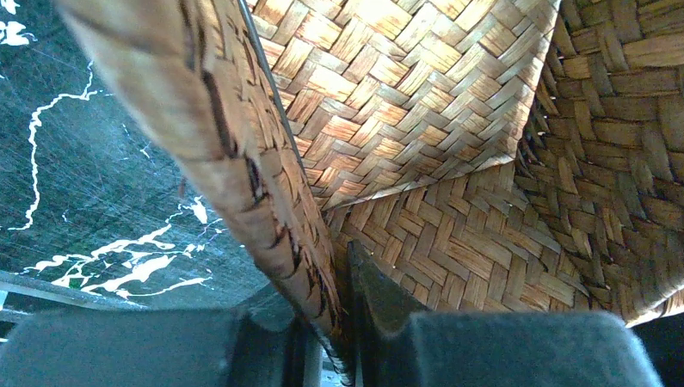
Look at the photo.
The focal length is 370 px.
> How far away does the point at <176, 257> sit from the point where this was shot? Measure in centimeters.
around 17.6 cm
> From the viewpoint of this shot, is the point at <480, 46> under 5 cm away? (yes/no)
no
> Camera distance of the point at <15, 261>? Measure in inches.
around 6.0 in
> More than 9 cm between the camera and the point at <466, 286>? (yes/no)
yes
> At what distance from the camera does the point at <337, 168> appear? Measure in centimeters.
around 14.4 cm
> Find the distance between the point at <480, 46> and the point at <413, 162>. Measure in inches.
around 1.9 in
